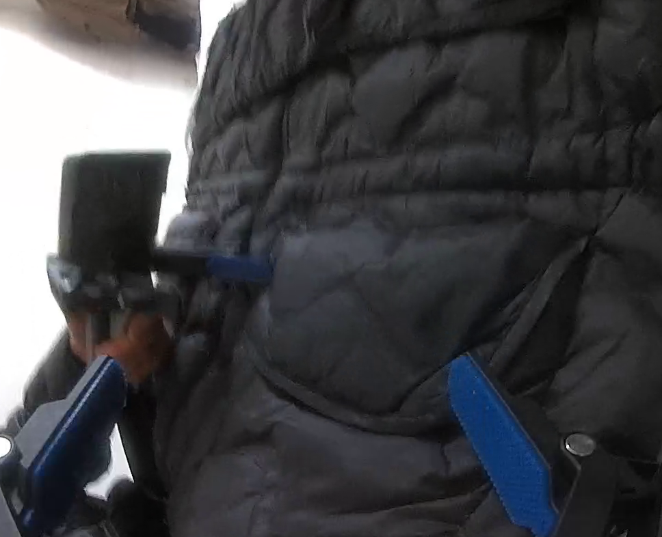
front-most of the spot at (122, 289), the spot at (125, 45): The spot at (122, 289).
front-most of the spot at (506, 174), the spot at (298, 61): The spot at (506, 174).
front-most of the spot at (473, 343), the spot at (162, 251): The spot at (473, 343).
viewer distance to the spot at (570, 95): 13.4 cm.
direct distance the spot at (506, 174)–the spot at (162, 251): 24.2 cm.
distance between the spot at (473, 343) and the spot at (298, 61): 25.9 cm.
